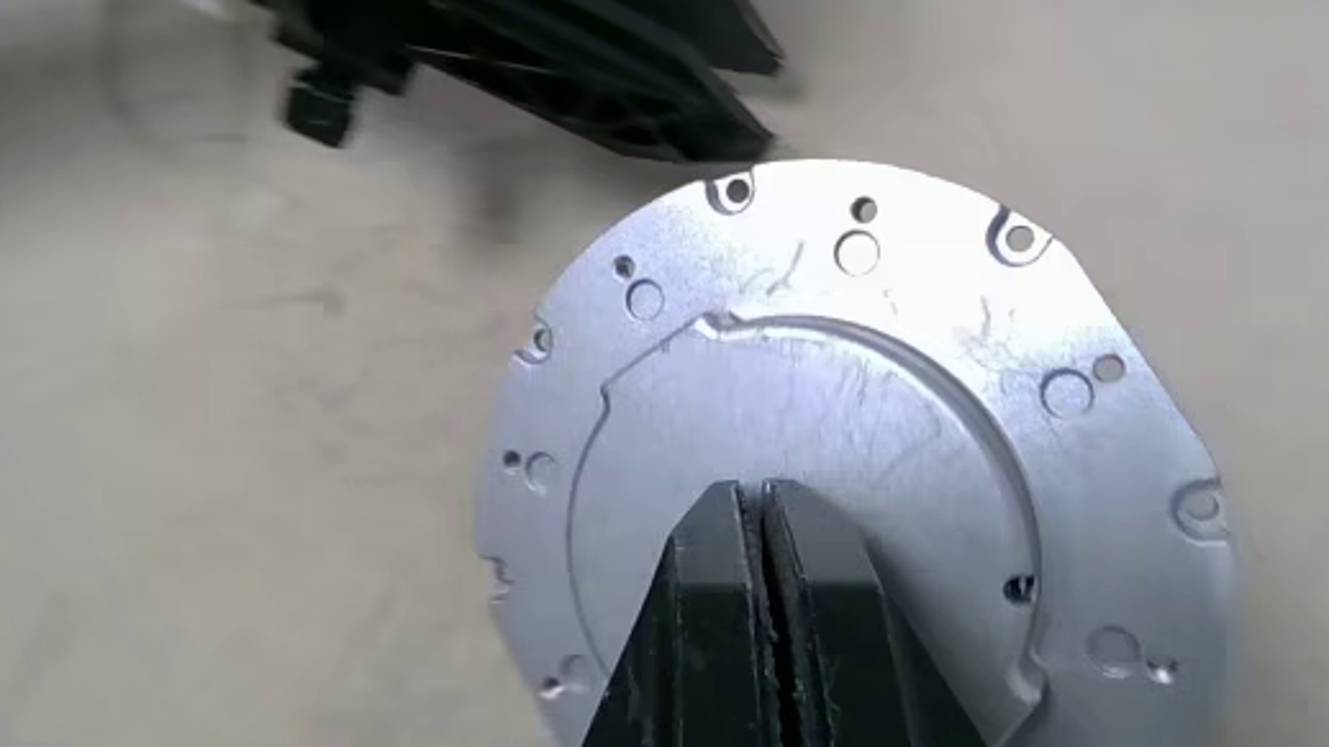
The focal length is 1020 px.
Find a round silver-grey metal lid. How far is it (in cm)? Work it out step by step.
Location: (860, 329)
Edges: (501, 395), (1230, 599)
Size in the image = √((1230 - 501)² + (599 - 395)²) = 757 px
True size ≈ 7.6 cm
Depth = focal length · true size / size in the image = 1020 · 7.6 / 757 = 10.2 cm
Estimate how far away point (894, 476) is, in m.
0.10
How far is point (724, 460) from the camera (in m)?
0.11
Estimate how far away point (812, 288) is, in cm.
10.7
